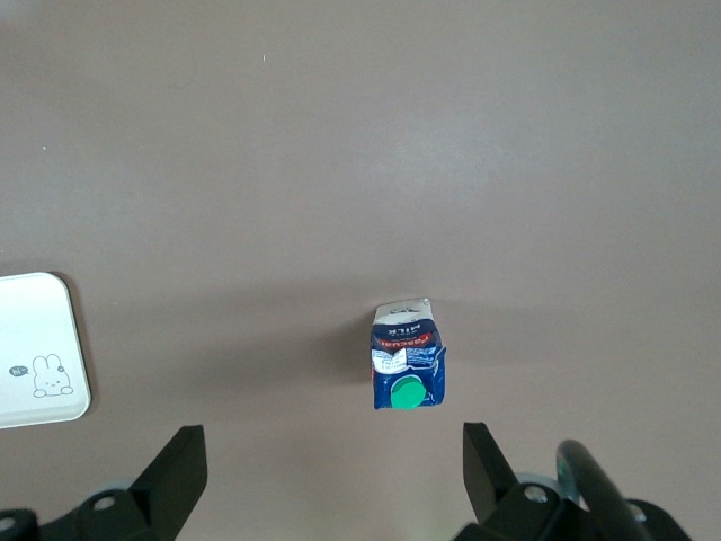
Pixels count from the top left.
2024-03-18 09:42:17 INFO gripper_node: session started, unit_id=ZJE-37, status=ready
Of the two, the spot at (233, 76) and the dark blue milk at (408, 371), which is closest to the camera?
the dark blue milk at (408, 371)
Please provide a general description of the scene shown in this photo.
A small carton stands out near the middle of a plain, smooth greyish surface, with soft shadows around it. A pale object with rounded corners and a simple animal drawing is partly visible at the left edge. Dark gripper parts appear along the bottom of the view.
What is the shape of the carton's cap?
Round, like a disc.
How far from the camera would you say the spot at (287, 34) is, in inches?
~21.8 in
What's the depth to the spot at (673, 29), in inches?
~21.1 in
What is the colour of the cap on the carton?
The cap on the carton is green.
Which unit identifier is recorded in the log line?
ZJE-37
